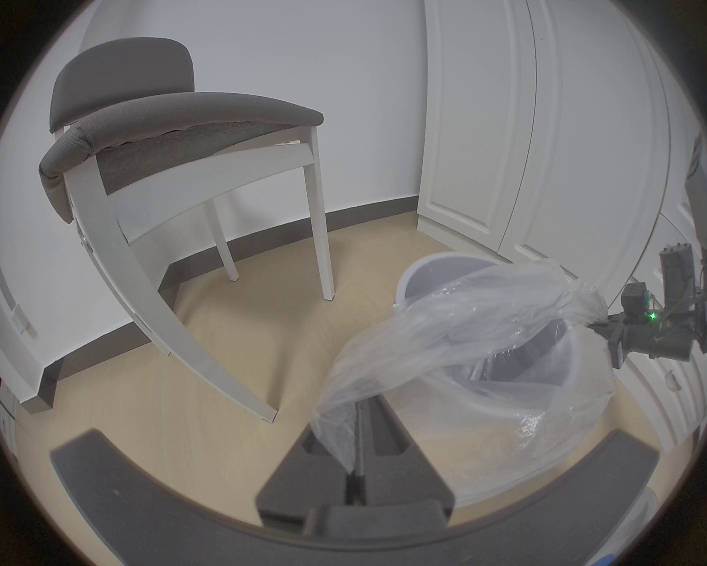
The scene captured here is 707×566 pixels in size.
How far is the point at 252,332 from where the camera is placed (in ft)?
1.465

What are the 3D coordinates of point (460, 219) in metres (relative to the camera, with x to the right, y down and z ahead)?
(0.403, -0.242, 0.637)

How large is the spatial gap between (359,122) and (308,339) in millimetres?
835

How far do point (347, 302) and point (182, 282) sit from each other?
697 millimetres

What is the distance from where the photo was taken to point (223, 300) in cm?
53.9

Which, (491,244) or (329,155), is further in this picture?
(329,155)

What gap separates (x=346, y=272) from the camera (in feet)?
2.062

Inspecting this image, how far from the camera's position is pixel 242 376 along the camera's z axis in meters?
0.356

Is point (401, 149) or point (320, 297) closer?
point (320, 297)

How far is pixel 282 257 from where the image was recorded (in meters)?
0.717

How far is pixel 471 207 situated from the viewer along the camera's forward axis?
578 millimetres

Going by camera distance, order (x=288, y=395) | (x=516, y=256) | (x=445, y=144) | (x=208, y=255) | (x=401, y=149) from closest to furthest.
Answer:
1. (x=288, y=395)
2. (x=516, y=256)
3. (x=445, y=144)
4. (x=208, y=255)
5. (x=401, y=149)

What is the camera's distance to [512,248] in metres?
0.498

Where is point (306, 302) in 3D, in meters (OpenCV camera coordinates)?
(-0.133, 0.053, 0.528)

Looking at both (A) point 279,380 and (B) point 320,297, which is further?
(B) point 320,297

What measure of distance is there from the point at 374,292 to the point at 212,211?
53.7 cm

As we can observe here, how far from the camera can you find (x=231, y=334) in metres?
0.440

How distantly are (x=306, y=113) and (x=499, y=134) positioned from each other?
0.565 meters

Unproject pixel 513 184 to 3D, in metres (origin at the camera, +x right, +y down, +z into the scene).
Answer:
(0.477, -0.297, 0.418)

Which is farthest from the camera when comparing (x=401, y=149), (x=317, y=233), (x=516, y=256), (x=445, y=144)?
(x=401, y=149)

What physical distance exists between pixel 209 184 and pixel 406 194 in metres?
1.038

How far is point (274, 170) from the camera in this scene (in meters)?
0.214

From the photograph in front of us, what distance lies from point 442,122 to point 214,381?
2.975ft
